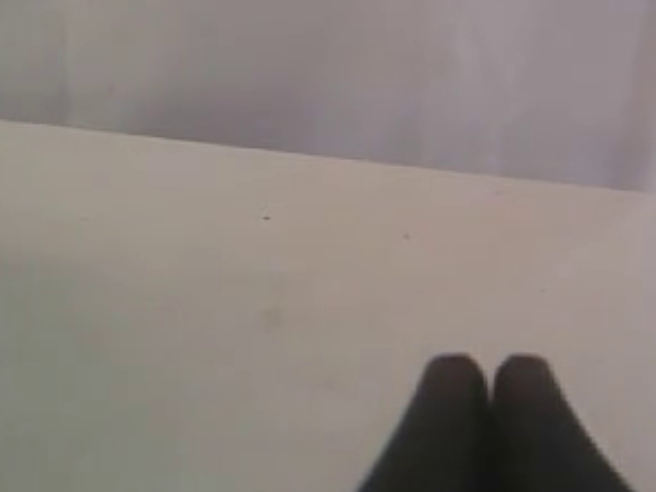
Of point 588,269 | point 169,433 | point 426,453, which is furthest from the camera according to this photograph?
point 588,269

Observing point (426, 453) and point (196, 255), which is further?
point (196, 255)

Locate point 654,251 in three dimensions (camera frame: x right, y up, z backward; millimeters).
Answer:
(208, -4, -680)

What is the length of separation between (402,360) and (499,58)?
0.285 meters

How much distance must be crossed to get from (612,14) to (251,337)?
35.2 centimetres

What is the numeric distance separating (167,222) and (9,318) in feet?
0.430

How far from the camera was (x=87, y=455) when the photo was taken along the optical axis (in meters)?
0.455

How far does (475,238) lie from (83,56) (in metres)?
0.295

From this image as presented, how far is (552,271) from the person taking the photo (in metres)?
0.640

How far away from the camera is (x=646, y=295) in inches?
24.41

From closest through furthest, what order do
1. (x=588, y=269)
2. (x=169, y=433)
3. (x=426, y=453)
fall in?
1. (x=426, y=453)
2. (x=169, y=433)
3. (x=588, y=269)

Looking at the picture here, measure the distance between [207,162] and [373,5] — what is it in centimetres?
15.3

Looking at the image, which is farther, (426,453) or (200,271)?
(200,271)

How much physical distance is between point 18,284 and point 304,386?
0.163 metres

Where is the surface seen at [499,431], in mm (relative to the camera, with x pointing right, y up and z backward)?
(15, -17, -99)

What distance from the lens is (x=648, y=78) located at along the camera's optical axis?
740 millimetres

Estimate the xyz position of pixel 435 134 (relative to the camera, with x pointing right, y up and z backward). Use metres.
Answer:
(0.075, 0.079, -0.766)

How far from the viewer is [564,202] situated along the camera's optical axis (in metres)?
0.738

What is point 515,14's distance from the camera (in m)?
0.724

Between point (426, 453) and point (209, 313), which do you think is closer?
point (426, 453)

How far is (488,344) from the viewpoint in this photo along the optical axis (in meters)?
0.556

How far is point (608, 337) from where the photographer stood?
1.872 ft

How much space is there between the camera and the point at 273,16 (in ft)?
2.413
